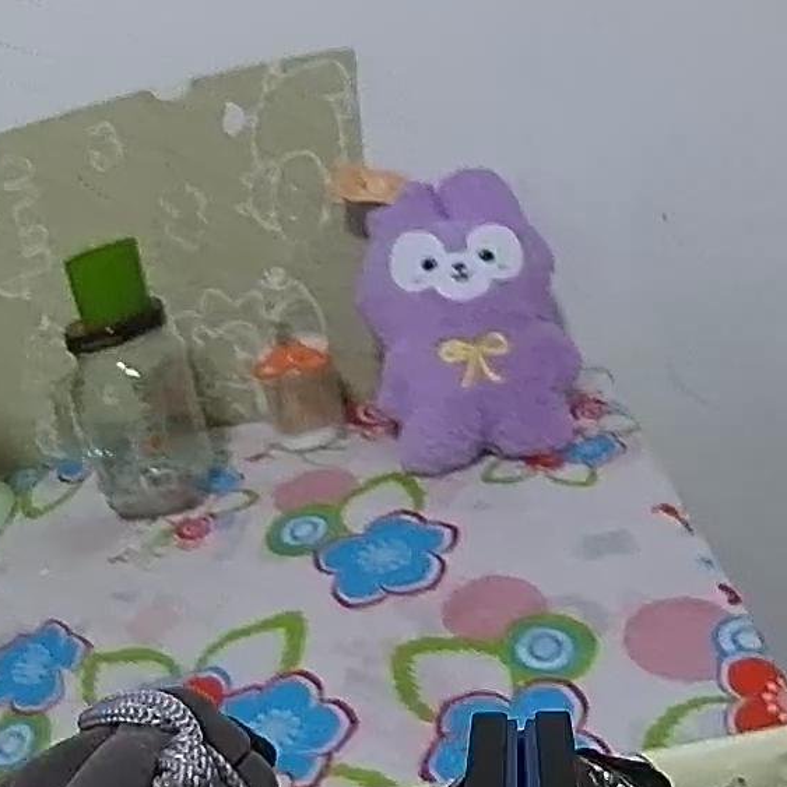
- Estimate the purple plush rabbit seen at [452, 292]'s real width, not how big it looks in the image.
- The purple plush rabbit seen at [452, 292] measures 11.7 centimeters across.
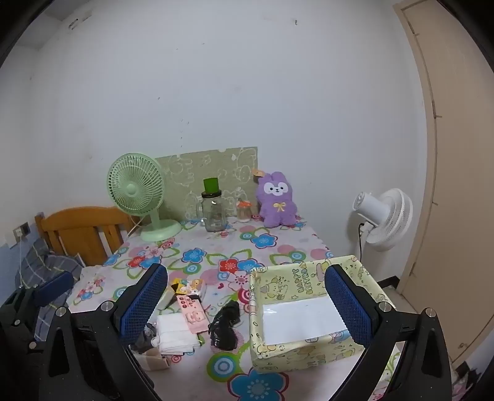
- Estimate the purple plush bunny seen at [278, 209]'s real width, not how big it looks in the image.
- The purple plush bunny seen at [278, 209] measures 11.7 centimeters across.
